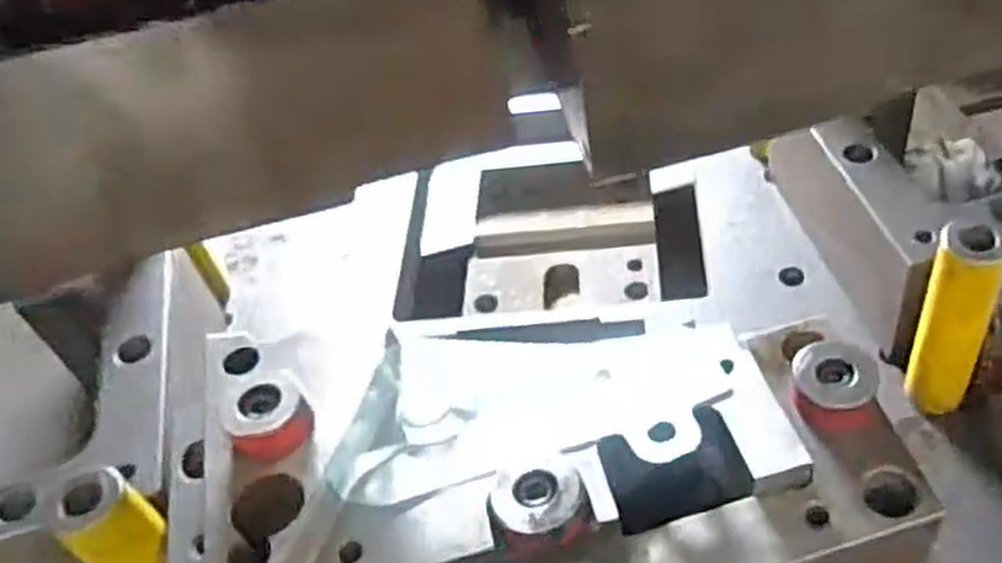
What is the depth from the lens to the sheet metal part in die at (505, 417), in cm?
48.2
